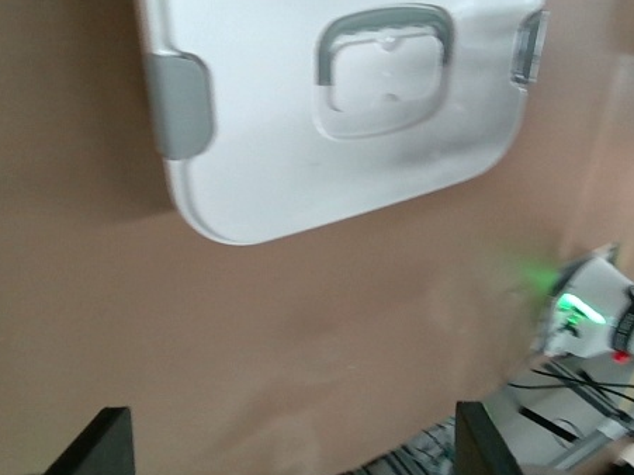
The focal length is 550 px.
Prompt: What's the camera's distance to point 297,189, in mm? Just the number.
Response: 405

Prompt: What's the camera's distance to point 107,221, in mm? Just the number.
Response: 504

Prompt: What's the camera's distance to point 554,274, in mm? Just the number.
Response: 1004

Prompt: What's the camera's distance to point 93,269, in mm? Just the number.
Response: 521

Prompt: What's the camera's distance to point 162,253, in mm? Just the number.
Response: 551

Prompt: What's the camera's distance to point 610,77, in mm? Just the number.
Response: 806

